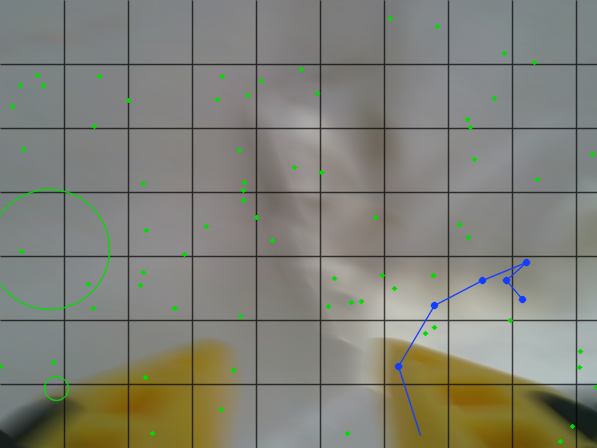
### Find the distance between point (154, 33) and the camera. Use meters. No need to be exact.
0.24 m

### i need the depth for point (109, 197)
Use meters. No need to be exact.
0.21 m

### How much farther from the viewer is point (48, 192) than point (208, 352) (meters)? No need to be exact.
0.11 m

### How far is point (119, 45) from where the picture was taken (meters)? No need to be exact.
0.23 m

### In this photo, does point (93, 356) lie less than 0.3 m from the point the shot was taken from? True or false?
true

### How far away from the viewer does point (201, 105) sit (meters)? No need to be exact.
0.24 m

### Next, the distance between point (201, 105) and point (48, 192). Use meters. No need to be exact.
0.11 m

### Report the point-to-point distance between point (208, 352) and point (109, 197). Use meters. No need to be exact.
0.16 m

